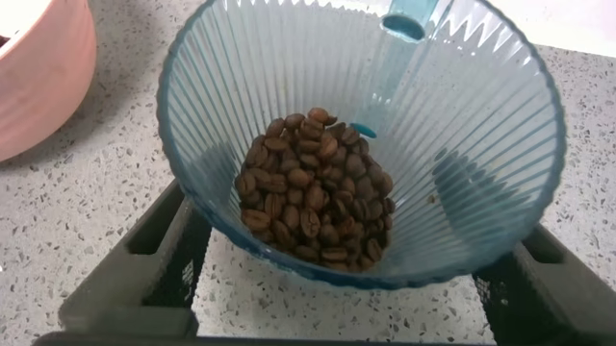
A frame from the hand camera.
I'd like the distance from the camera to the spot at pixel (365, 191). In metres, please.
Answer: 0.13 meters
Of the two, the cup at (462, 125) and the spot at pixel (38, 247), which one is farther back?
Answer: the spot at pixel (38, 247)
Which is nearer in depth, the spot at pixel (521, 19) or the spot at pixel (329, 311)?
Answer: the spot at pixel (329, 311)
What's the front-to-back distance from the spot at pixel (601, 184) to the spot at pixel (570, 18), relative to the camera in metres?
Answer: 0.03 meters
